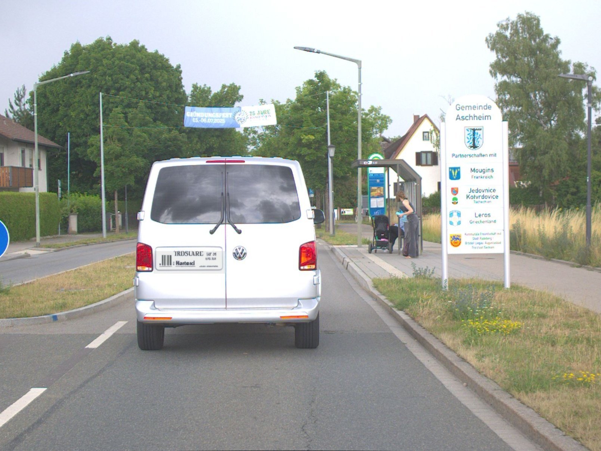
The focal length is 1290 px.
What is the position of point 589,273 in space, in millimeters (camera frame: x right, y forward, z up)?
(5686, 25388, -926)

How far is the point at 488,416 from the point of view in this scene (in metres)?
9.17

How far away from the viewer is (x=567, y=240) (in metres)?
31.9

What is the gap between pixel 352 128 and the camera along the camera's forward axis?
66.1 m

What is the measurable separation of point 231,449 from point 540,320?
6.92 m

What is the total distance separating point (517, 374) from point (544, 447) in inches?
69.4

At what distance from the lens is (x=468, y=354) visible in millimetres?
11787

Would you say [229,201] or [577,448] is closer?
[577,448]

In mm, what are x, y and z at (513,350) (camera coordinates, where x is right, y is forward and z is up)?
(1915, 11622, -1117)

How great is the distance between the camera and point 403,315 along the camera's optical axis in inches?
661

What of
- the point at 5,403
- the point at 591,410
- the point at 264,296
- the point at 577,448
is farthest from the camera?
the point at 264,296

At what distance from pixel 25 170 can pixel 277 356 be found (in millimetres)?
63669

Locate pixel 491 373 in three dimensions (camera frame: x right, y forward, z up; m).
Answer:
(1.52, 10.27, -1.17)

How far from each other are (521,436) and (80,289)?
13730 mm

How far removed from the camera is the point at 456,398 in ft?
32.9

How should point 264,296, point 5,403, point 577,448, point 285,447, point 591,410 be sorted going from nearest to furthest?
1. point 577,448
2. point 285,447
3. point 591,410
4. point 5,403
5. point 264,296

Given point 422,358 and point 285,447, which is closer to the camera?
point 285,447

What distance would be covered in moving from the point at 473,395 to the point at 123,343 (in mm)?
4923

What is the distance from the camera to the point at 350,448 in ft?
26.3

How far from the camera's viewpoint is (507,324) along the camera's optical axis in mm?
13296

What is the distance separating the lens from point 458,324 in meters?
14.4

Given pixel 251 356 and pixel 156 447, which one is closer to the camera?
pixel 156 447

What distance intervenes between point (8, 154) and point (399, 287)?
2320 inches
